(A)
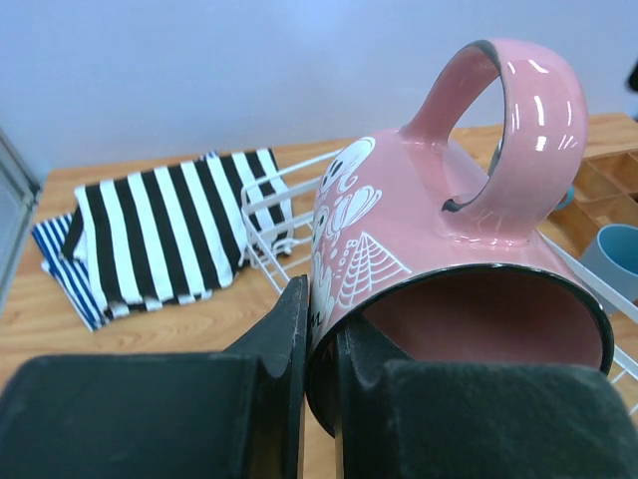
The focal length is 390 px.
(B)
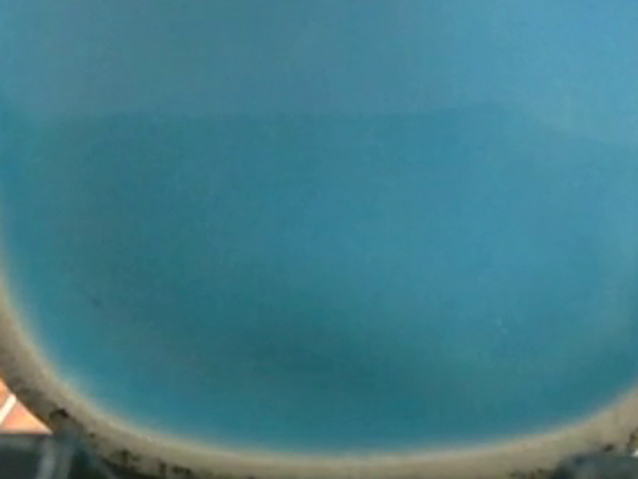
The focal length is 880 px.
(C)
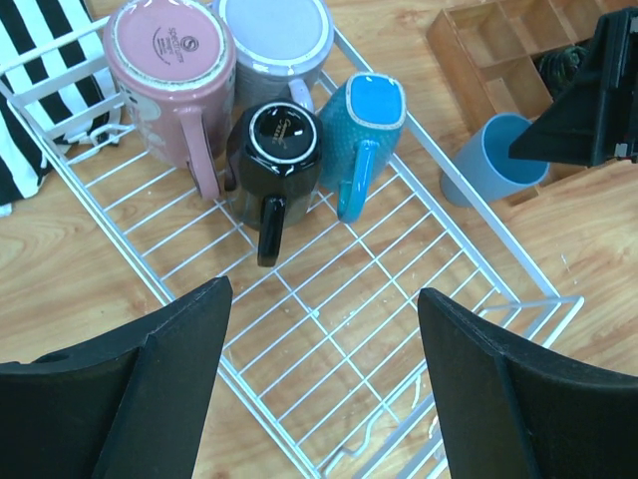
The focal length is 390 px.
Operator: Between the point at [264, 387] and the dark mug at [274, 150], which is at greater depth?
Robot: The point at [264, 387] is the farther one.
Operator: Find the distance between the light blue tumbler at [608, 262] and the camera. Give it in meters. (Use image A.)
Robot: 0.409 meters from the camera.
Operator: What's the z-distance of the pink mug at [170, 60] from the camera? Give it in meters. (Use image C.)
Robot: It's about 0.258 meters away.
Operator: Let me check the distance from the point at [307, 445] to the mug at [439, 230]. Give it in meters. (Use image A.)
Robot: ~0.060 meters
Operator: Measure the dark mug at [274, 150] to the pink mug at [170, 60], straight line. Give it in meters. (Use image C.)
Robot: Roughly 0.091 meters.
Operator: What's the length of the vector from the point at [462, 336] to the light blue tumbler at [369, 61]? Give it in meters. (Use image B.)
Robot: Approximately 0.021 meters.
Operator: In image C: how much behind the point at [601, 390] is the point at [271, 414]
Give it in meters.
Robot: 0.321 meters behind.
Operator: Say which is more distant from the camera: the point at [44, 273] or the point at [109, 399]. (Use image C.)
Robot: The point at [44, 273] is farther.
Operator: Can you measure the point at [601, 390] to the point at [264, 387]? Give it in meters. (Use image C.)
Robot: Around 0.360 meters, point to point.
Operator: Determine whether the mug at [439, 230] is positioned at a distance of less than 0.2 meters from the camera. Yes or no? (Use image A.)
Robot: Yes
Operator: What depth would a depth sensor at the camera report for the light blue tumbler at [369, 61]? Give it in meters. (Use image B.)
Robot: 0.061 meters or so.
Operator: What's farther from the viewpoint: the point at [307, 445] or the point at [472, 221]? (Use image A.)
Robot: That's the point at [472, 221].
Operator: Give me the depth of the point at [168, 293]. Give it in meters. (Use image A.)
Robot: It's about 0.466 meters away.
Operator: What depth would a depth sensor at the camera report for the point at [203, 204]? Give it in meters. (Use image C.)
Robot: Roughly 0.403 meters.
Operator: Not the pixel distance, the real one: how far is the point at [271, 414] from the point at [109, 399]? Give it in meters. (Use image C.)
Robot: Roughly 0.332 meters.
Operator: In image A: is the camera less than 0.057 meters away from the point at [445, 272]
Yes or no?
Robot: No
